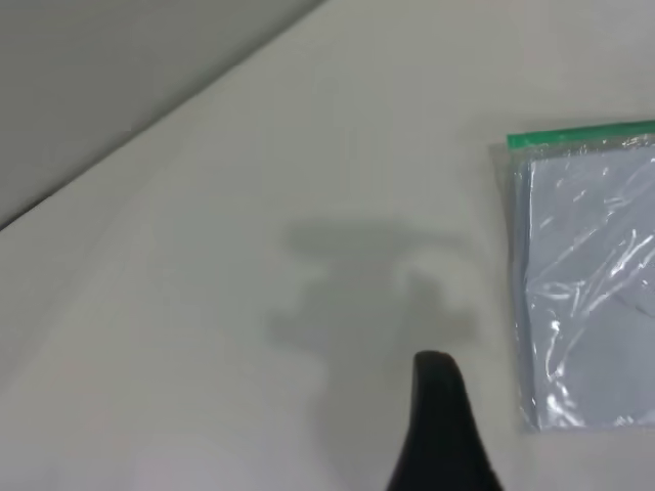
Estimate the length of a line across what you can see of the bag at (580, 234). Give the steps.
True size: about 23.6 cm
Edge pixels: (577, 128), (588, 427)
Size in the image = sqrt((588 - 577)^2 + (427 - 128)^2) = 299 px
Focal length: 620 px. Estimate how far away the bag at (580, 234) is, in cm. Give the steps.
Depth = focal length * true size / size in the image = 620 * 23.6 / 299 = 48.9 cm
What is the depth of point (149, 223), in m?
0.535
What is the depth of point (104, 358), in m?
0.534
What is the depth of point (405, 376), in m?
0.113
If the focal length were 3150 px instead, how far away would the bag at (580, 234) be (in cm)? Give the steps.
Depth = focal length * true size / size in the image = 3150 * 23.6 / 299 = 248.6 cm
